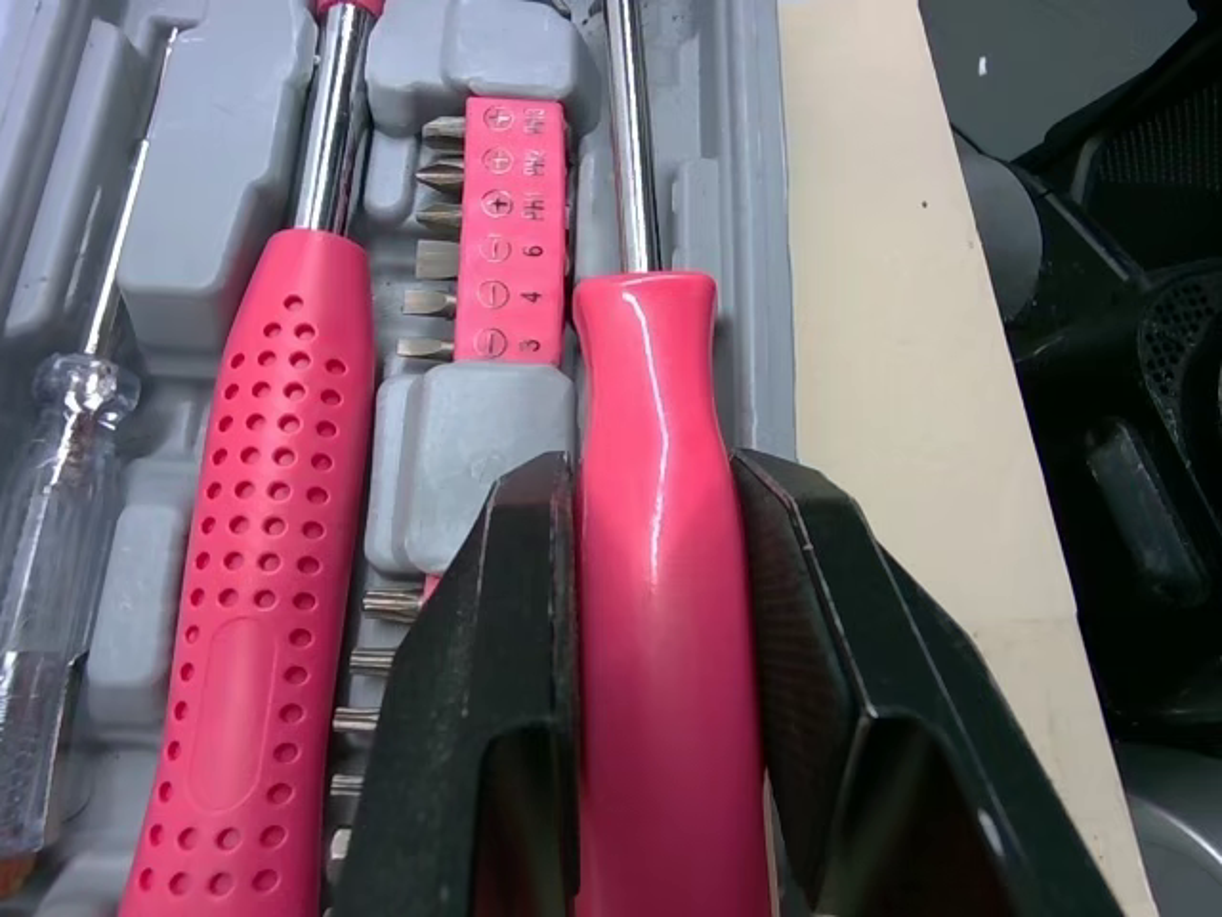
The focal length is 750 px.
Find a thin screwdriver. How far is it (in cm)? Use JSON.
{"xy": [231, 831], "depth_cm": 8.6}
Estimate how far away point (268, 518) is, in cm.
9.7
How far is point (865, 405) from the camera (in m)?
0.130
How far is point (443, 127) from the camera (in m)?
0.123
